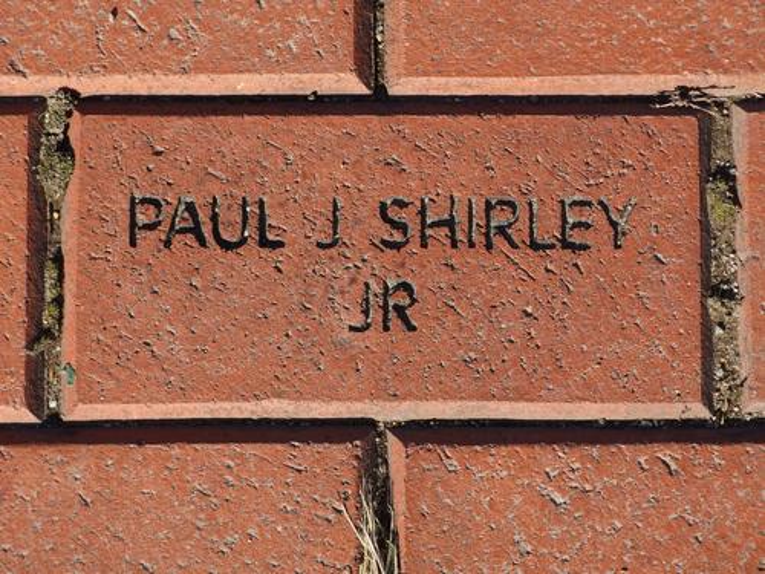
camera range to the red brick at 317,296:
17 inches
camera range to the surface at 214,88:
17 inches
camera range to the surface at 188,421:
17 inches
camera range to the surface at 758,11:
17 inches
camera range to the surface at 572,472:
17 inches
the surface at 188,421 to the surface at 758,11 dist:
8 inches
